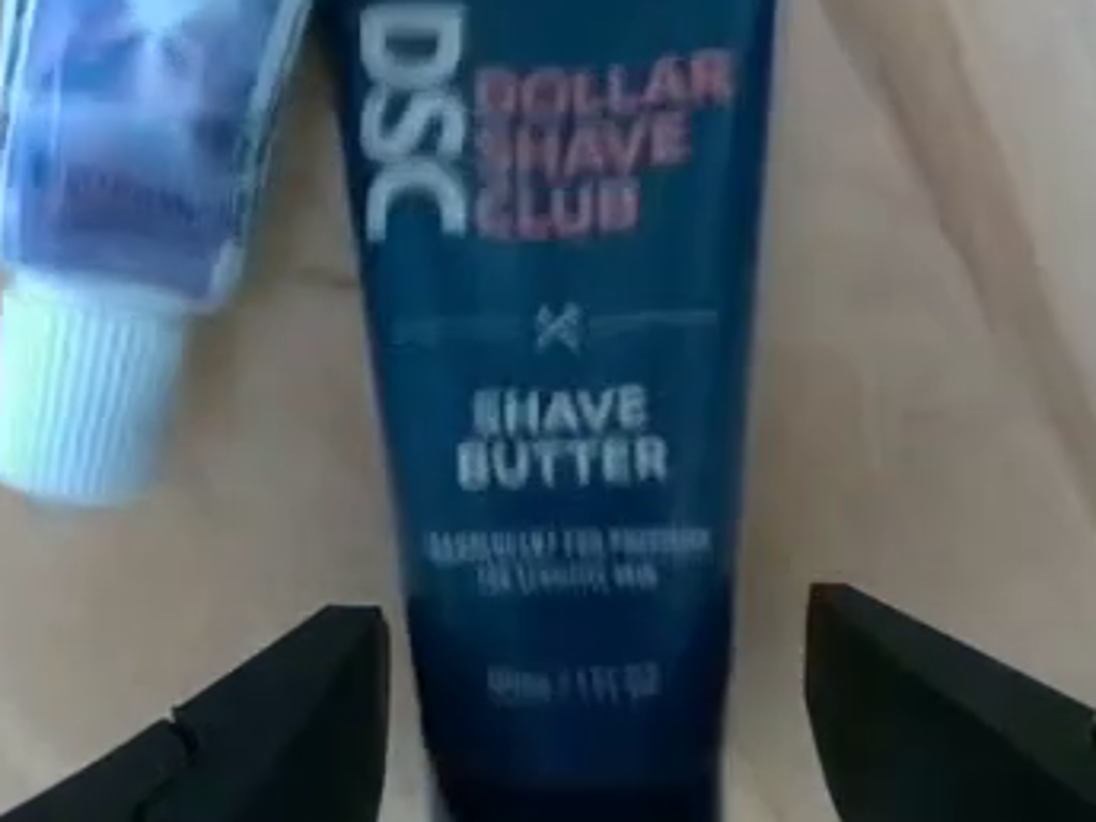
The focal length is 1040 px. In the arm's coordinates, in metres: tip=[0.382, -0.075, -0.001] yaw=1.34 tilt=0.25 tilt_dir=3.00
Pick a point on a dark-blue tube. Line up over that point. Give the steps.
Dark-blue tube: at (546, 17)
Where the gripper would land: (591, 620)
Error right in the image ≈ -0.005 m
Error up in the image ≈ 0.057 m
Image right, in the arm's axes = (cos(yaw), sin(yaw)) = (cos(1.34), sin(1.34)) = (0.229, 0.973)
Image up, in the arm's axes = (-sin(yaw), cos(yaw)) = (-0.973, 0.229)
Move = error right · image right + error up · image up = -0.005 · (0.229, 0.973) + 0.057 · (-0.973, 0.229) = (-0.057, 0.008) m
New position = tip + move = (0.382, -0.075) + (-0.057, 0.008) = (0.325, -0.067) m
Distance to move = √((-0.057)² + 0.008²) = 0.058 m
Lined up before moving (within 0.02 m)? 0.058 ≥ 0.02, so no
